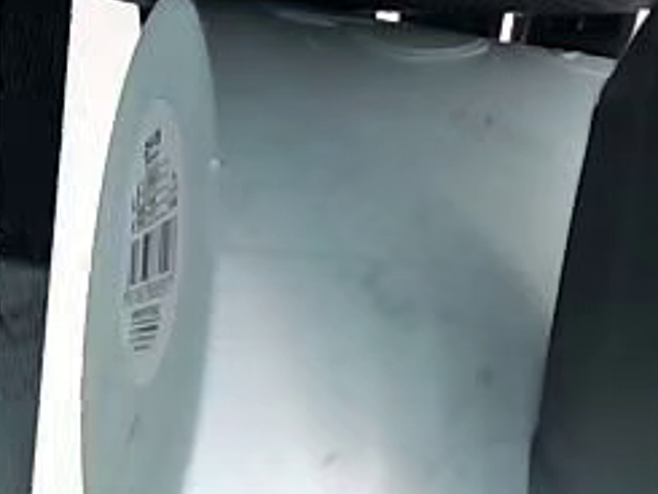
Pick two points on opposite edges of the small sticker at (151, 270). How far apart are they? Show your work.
True size ≈ 2.8 cm
Edge pixels: (146, 380), (160, 103)
Apparent size = √((160 - 146)² + (380 - 103)²) = 277 px
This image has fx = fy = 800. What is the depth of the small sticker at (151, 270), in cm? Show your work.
Distance = focal length × true size / apparent size = 800 × 2.8 / 277 = 8.1 cm
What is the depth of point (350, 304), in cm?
6.9
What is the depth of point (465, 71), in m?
0.082
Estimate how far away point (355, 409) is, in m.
0.068
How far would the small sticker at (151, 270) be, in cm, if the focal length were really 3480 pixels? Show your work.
Distance = focal length × true size / apparent size = 3480 × 2.8 / 277 = 35.2 cm
